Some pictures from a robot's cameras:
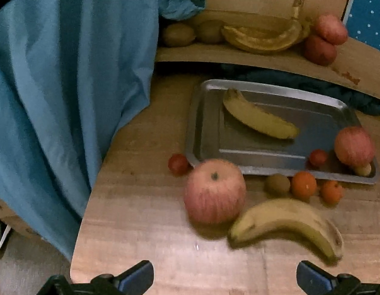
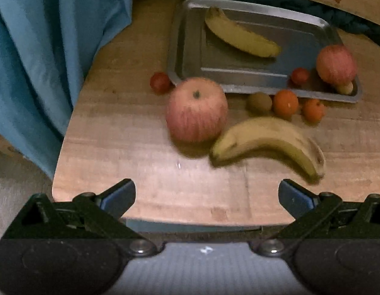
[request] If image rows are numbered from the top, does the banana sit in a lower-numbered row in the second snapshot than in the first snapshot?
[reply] Yes.
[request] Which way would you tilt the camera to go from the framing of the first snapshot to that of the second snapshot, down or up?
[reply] Down.
